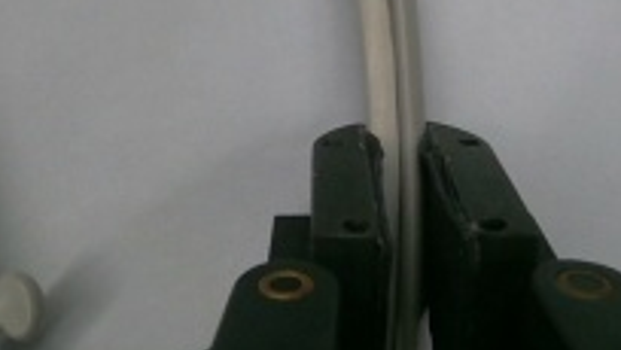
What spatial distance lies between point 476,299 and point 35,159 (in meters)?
0.078

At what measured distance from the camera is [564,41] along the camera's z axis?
11.4 centimetres

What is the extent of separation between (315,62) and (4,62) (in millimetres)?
55

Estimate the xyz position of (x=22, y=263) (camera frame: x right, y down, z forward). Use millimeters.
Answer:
(-48, 15, 112)

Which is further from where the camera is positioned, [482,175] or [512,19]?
[512,19]

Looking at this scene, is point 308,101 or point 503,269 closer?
point 503,269

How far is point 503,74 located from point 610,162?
2.3 centimetres

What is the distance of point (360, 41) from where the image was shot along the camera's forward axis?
11.3 cm

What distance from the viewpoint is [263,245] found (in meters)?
0.111

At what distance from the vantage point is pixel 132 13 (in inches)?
4.59

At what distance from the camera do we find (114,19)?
0.382ft

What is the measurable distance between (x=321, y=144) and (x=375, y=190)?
1.1 centimetres

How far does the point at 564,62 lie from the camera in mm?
113

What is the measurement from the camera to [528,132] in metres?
0.112

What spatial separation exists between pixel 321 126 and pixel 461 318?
0.144 ft

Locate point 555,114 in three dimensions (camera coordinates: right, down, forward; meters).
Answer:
(0.042, -0.011, 0.112)

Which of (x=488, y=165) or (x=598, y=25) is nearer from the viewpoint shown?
(x=488, y=165)

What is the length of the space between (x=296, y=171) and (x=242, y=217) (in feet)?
0.039

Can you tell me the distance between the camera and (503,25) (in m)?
0.114

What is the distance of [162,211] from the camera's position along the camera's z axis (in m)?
0.112

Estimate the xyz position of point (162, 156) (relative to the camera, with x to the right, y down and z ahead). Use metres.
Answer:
(-0.025, -0.003, 0.113)
